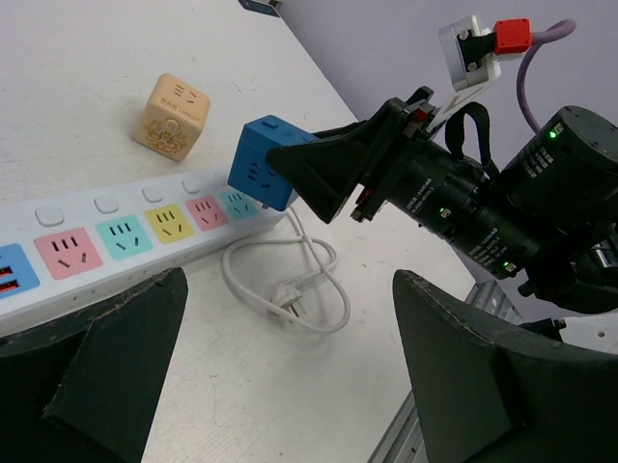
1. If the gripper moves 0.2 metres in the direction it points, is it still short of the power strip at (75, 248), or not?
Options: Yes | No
No
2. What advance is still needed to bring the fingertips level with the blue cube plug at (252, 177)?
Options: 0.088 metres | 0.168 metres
0.168 metres
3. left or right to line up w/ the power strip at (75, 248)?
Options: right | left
left
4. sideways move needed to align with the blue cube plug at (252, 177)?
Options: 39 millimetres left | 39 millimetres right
39 millimetres left
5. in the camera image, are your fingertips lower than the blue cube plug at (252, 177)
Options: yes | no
yes
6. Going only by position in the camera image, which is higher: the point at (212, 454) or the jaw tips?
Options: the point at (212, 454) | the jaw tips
the jaw tips
